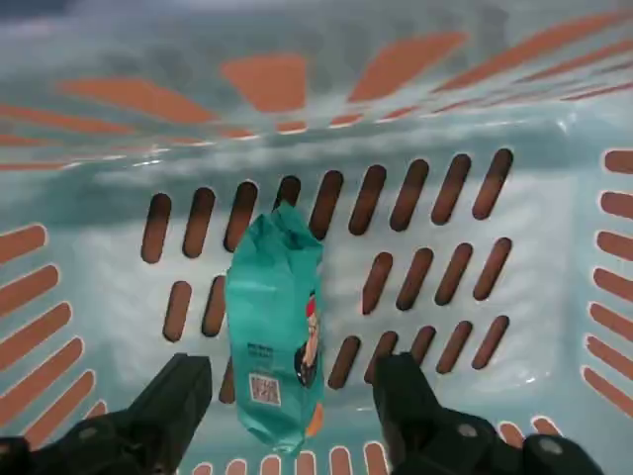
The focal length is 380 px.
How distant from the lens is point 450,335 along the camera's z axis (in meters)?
0.219

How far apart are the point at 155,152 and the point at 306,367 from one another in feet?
0.401

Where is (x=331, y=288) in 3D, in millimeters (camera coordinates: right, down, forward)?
(7, 25, 207)

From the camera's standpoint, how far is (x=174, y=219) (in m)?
0.191

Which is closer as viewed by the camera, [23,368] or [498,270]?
[23,368]

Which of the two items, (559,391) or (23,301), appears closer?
(23,301)

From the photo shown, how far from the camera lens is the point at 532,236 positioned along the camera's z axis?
203mm

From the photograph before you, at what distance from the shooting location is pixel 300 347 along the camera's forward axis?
0.546 feet

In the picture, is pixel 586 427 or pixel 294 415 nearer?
pixel 294 415

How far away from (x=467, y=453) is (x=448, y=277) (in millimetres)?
135

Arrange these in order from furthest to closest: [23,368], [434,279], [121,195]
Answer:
[434,279], [121,195], [23,368]

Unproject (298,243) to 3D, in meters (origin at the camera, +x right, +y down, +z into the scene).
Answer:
(-0.010, 0.001, 0.175)

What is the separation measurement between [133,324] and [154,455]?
0.132 meters

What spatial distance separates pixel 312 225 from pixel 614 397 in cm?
17.3

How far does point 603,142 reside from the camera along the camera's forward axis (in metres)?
0.176

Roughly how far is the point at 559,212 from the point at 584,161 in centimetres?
2.7

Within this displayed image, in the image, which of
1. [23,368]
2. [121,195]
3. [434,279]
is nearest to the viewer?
[23,368]

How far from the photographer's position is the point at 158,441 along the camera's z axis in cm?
9.2

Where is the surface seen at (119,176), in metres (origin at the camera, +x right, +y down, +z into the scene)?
(-0.096, -0.031, 0.183)

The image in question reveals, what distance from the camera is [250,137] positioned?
17.8cm

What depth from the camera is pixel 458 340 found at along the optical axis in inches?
8.73

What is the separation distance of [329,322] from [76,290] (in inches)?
5.12

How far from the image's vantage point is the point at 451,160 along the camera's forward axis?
19.0 cm
